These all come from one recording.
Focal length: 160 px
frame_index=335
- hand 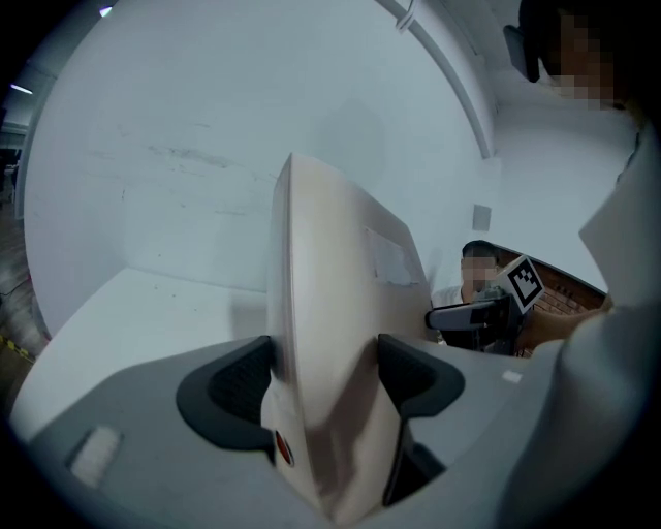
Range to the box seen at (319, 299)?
8.2 centimeters.
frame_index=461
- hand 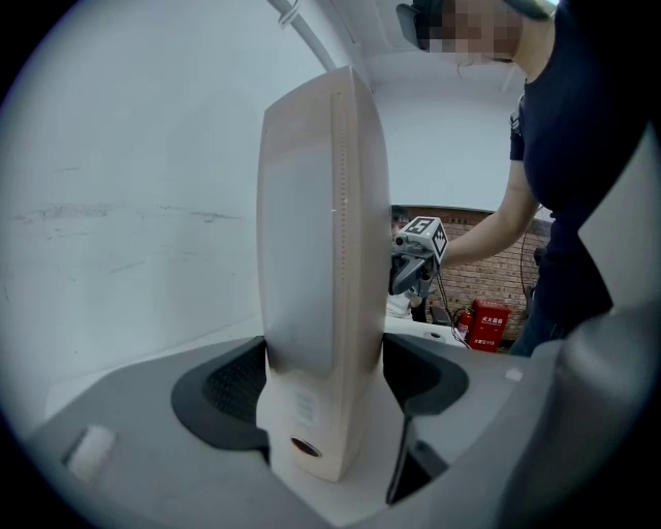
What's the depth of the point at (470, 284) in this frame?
132.9 centimeters.
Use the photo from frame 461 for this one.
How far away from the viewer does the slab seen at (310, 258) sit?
5.8 centimeters.
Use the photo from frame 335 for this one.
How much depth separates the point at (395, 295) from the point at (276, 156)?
19.4 centimeters.
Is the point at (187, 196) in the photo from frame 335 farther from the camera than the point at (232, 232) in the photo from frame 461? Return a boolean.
False
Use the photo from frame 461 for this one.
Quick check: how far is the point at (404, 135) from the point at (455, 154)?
58.4 centimeters.
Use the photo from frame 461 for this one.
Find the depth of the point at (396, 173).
141.9 centimeters.
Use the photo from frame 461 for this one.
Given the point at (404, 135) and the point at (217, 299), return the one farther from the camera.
The point at (404, 135).
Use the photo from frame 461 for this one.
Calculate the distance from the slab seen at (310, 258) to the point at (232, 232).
39.5 centimeters.
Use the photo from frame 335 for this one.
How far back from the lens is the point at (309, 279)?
8.3 centimeters.
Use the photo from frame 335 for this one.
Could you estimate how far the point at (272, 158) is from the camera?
31.4 centimeters.
